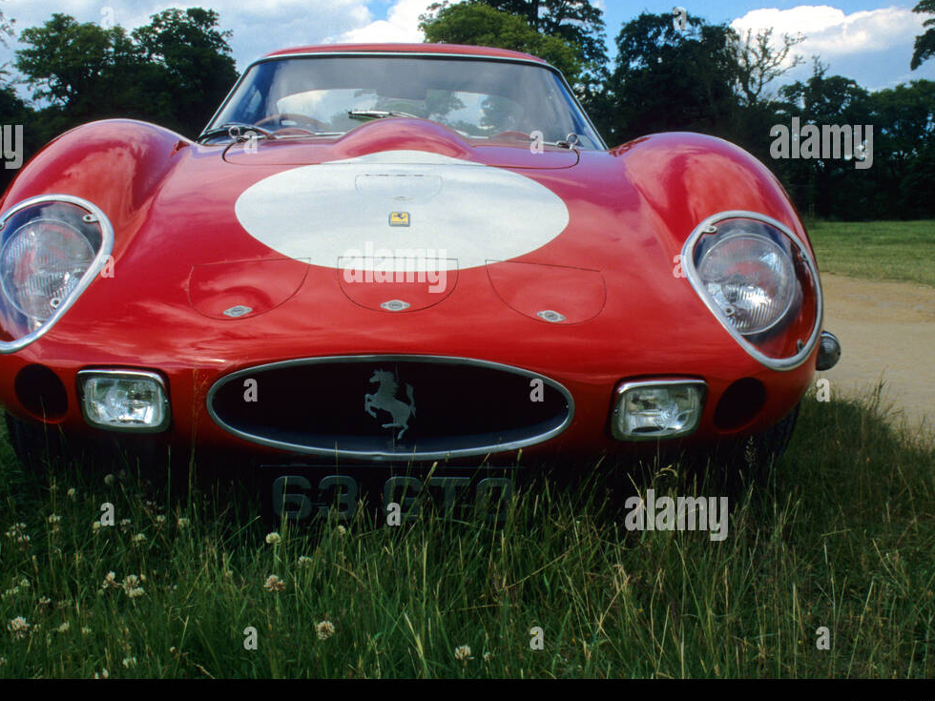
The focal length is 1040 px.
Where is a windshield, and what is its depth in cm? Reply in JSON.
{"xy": [405, 94], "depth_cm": 321.3}
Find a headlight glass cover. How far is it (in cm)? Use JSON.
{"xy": [758, 285], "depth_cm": 204.6}
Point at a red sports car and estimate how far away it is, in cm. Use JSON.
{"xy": [395, 280], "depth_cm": 196.2}
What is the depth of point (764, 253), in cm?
208.3
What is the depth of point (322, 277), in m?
1.97
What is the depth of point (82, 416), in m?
1.92
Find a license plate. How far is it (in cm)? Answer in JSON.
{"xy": [387, 492], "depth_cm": 187.8}
